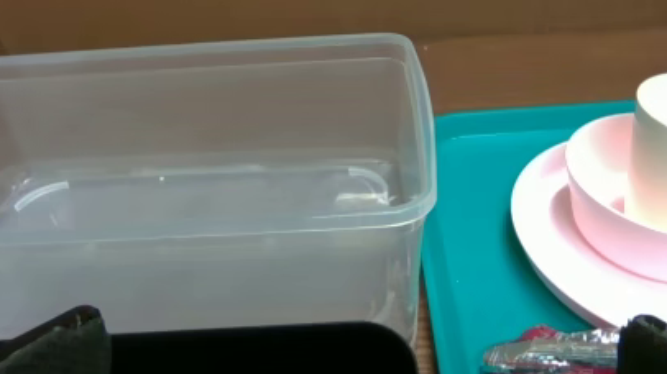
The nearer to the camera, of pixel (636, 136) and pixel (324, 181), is pixel (636, 136).
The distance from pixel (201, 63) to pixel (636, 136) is 27.2cm.
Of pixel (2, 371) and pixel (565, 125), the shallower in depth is pixel (2, 371).
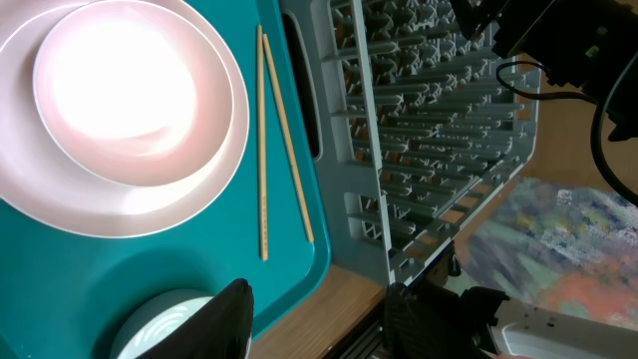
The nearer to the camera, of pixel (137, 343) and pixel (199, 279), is pixel (137, 343).
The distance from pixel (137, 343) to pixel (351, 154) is 24.4cm.
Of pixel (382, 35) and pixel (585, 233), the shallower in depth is pixel (382, 35).
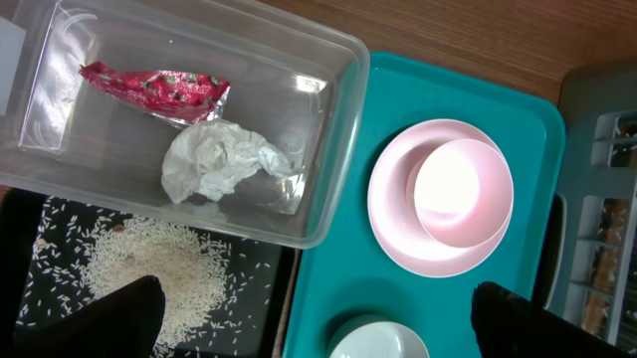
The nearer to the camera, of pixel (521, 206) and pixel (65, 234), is pixel (65, 234).
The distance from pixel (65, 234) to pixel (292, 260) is 23.7cm.
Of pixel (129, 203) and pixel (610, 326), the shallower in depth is pixel (129, 203).
